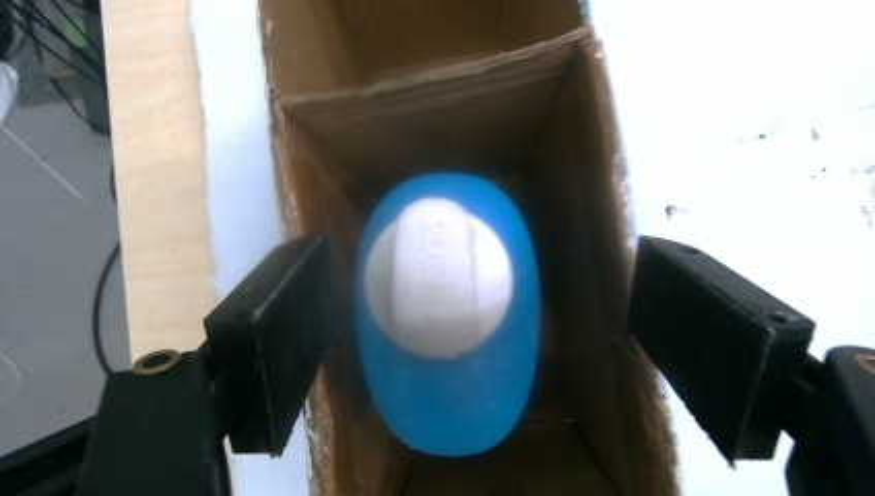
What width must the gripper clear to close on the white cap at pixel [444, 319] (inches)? About 1.2 inches.
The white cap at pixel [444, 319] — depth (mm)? It's roughly 91 millimetres from the lens.
